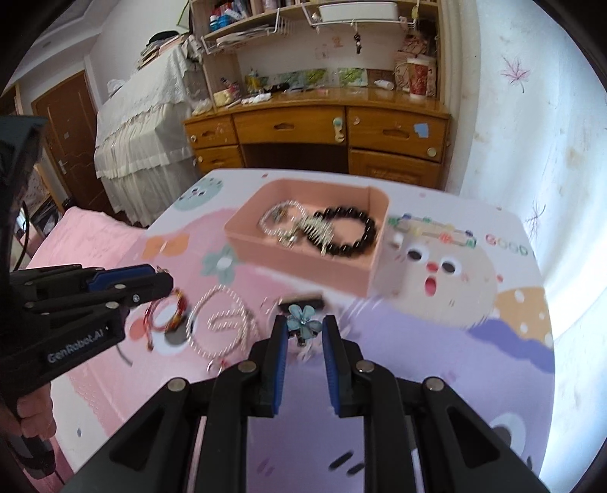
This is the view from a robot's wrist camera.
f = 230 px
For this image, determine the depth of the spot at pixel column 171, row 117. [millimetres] 930 mm
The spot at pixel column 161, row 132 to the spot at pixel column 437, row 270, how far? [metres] 1.343 m
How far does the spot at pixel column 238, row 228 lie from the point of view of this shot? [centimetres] 28.6 cm
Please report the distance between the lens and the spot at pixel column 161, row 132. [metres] 0.925 m
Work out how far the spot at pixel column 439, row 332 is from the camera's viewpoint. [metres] 0.188 m
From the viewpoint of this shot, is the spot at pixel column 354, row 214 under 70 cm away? yes
